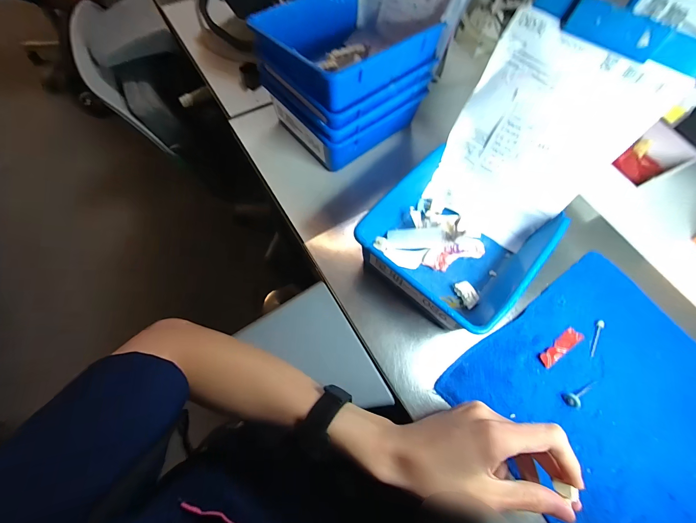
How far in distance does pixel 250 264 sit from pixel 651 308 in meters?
1.291

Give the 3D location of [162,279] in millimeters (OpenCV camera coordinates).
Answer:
(-769, 75, 1244)

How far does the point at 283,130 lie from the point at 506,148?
304 mm

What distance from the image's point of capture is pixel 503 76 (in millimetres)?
298

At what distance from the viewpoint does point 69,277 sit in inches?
41.34

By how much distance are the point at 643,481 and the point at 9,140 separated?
255.0 cm

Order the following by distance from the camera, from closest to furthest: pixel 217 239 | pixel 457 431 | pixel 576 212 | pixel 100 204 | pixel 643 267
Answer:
pixel 457 431
pixel 643 267
pixel 576 212
pixel 100 204
pixel 217 239

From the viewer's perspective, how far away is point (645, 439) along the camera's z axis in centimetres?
30.1

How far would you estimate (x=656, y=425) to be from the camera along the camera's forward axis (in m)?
0.308

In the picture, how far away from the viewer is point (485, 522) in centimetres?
28.2

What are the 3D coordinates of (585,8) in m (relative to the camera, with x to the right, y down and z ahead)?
(0.189, -0.202, 0.240)

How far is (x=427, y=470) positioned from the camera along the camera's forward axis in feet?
0.773

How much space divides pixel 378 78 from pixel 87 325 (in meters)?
1.282

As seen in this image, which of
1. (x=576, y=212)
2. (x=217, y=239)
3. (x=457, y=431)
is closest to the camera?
(x=457, y=431)

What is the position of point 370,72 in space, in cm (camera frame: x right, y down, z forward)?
(2.3, -19.2, 30.6)

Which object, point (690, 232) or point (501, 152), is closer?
point (501, 152)

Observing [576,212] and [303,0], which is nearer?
[303,0]

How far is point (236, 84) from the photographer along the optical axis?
18.75 inches

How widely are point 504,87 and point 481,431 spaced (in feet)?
1.034

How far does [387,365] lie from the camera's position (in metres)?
0.321

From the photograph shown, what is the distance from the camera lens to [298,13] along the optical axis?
0.360m

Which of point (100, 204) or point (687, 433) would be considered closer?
point (687, 433)

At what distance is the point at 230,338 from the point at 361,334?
14.1 cm
